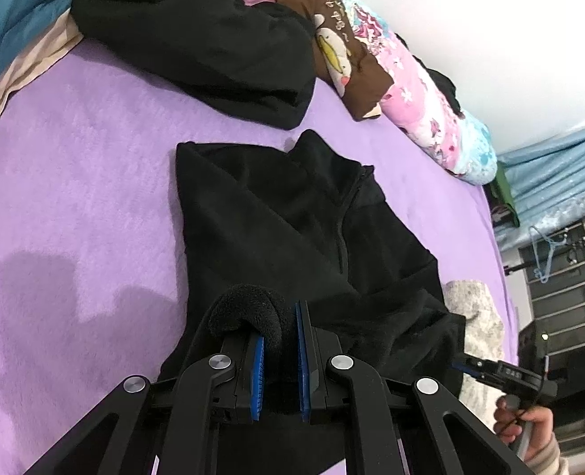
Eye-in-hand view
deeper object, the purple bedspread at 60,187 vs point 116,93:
Point 116,93.
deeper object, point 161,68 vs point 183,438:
Point 161,68.
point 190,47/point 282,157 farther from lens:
Point 282,157.
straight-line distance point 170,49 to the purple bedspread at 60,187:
21.1 centimetres.
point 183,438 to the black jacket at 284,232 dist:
25.7 centimetres.
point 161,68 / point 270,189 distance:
23.1 centimetres.
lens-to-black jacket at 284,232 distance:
29.7 centimetres.
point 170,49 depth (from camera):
25.6 centimetres.
